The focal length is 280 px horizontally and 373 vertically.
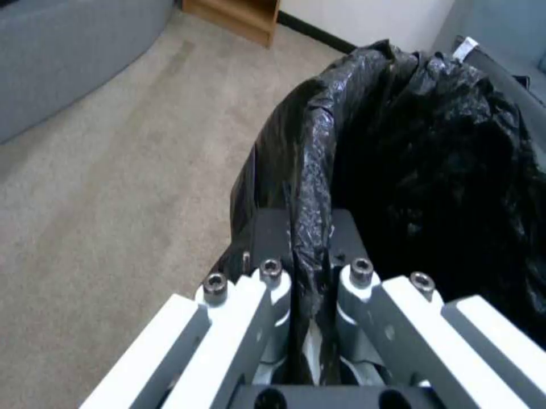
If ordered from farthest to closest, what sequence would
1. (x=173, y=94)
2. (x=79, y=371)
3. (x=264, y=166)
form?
(x=173, y=94), (x=79, y=371), (x=264, y=166)

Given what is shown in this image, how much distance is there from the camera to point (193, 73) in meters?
0.944

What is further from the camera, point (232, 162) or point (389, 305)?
point (232, 162)

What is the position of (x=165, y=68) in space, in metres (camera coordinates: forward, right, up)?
(0.910, -0.351, 0.336)

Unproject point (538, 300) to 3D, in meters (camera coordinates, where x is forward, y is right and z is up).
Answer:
(0.179, 0.173, -0.047)

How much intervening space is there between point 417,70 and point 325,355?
148 millimetres

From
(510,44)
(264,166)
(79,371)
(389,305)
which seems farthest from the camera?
(510,44)

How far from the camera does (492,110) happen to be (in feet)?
0.577

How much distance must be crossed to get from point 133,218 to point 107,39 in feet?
1.372

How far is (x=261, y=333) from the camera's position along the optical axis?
0.241 ft

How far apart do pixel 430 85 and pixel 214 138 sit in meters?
0.672

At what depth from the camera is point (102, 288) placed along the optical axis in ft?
1.540

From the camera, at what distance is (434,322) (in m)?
0.062

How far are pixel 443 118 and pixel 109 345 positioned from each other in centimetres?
48.7

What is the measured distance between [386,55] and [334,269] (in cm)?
12.3

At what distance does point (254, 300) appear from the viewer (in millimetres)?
73

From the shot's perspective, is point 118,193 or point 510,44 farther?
point 510,44

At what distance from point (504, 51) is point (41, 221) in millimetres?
1763

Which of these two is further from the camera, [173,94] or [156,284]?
[173,94]

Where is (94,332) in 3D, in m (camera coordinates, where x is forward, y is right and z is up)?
(0.431, -0.279, -0.151)

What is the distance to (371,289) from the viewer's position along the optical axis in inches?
3.04

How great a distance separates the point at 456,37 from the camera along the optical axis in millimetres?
1217

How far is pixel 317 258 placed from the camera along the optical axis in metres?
0.090
